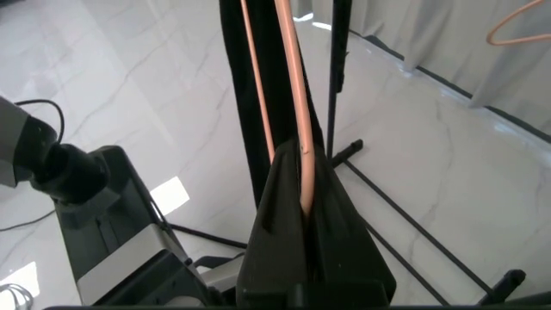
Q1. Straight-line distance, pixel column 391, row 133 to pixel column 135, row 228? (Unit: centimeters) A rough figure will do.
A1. 120 centimeters

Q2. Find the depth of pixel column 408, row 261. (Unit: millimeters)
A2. 1001 millimeters

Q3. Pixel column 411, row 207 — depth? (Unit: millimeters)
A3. 1109 millimeters

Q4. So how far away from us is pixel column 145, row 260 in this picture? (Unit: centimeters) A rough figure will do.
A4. 40 centimeters

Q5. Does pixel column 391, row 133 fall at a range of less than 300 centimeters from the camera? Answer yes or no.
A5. Yes

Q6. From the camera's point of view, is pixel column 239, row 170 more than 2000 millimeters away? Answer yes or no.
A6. No

